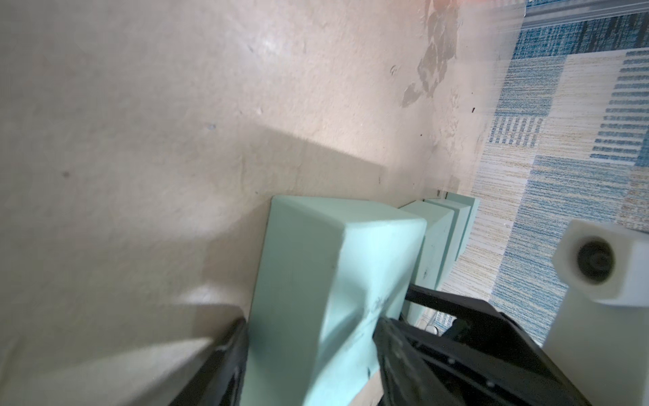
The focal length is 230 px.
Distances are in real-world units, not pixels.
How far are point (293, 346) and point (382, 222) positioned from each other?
0.052 m

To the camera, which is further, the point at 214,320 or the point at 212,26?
the point at 214,320

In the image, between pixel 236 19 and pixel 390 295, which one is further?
pixel 390 295

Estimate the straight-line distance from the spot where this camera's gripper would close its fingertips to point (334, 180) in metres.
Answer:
0.062

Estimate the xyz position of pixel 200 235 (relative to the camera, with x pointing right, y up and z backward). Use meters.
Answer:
(-0.035, -0.011, -0.070)

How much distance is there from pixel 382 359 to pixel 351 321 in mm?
22

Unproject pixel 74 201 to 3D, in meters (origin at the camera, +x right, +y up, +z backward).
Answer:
(-0.051, -0.001, -0.048)

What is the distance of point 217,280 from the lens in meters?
0.079

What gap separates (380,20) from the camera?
0.112 metres

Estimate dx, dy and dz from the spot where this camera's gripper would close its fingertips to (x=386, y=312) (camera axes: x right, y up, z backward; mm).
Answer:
(38, -6, -23)

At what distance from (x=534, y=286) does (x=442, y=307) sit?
59.1 cm

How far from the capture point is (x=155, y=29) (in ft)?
0.168

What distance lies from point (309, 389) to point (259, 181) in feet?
0.224

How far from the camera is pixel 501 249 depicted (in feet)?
1.872

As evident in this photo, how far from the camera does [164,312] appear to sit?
68mm

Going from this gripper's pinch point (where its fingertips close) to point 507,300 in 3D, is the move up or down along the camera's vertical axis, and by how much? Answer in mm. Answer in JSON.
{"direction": "down", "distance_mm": 193}

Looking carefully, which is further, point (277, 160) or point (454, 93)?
point (454, 93)

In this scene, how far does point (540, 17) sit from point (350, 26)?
0.718 meters

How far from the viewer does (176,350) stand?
74 millimetres

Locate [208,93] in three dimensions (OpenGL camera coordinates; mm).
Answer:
(-29, 26, -62)

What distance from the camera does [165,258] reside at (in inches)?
2.53

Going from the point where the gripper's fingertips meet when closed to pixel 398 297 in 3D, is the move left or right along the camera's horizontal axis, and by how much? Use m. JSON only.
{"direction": "right", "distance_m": 0.048}

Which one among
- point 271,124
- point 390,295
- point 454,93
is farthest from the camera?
point 454,93

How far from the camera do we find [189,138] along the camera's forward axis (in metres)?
0.061

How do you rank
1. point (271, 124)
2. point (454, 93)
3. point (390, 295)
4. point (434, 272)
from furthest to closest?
point (454, 93) > point (434, 272) > point (390, 295) > point (271, 124)

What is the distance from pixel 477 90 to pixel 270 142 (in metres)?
0.371

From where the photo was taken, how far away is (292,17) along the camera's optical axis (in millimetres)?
75
